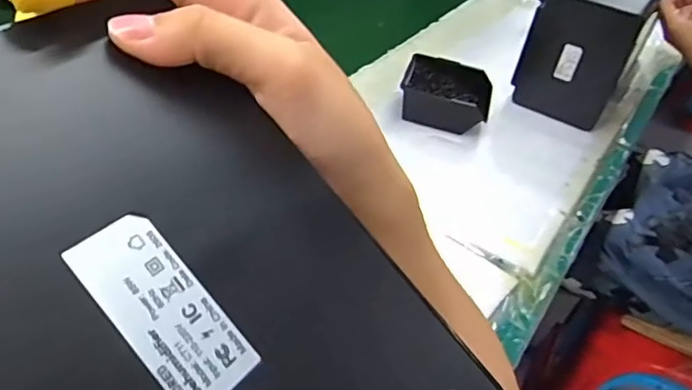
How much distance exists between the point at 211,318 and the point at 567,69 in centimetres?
86.7

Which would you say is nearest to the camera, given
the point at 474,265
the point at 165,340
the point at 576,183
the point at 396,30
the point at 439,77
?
the point at 165,340

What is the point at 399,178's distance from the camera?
245 millimetres

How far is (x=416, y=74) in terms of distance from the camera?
91.6cm

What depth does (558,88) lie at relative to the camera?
91.9cm

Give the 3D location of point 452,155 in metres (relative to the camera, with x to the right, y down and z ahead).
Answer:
(0.153, -0.057, 0.843)

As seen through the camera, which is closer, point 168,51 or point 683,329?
point 168,51

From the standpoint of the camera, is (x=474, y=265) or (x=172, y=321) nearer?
(x=172, y=321)

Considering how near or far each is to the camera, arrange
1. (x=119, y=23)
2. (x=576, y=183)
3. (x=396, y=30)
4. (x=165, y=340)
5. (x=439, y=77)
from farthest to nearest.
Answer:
(x=396, y=30) > (x=439, y=77) > (x=576, y=183) > (x=119, y=23) > (x=165, y=340)

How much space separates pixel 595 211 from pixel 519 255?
16.1cm

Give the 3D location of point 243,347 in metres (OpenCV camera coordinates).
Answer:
(-0.028, 0.041, 0.155)

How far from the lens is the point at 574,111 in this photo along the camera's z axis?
3.022 ft

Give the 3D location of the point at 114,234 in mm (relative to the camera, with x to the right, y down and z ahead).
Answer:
(-63, 11, 150)

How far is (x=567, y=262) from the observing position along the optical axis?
2.328 ft

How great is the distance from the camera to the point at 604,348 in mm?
1024

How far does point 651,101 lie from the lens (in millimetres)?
1072

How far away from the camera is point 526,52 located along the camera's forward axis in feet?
2.95

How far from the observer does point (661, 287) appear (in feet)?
2.94

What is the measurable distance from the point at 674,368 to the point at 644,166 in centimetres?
36.0

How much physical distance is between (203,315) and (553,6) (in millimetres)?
836

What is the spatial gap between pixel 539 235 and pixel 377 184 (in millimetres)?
553

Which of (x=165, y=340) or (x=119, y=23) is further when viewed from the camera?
(x=119, y=23)

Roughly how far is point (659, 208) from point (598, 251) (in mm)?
115
